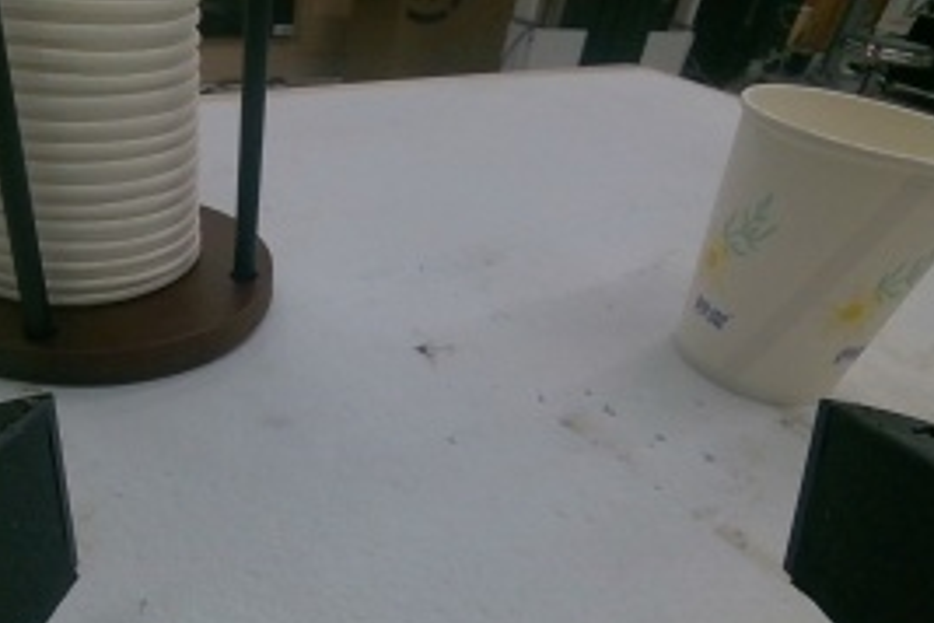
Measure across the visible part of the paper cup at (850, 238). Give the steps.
True size ≈ 9.5 cm
Endpoints: (804, 401), (888, 105)
Size in the image = √((888 − 804)² + (401 − 105)²) = 308 px
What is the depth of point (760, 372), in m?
0.236
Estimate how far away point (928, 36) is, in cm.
362.5
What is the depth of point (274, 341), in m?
0.231
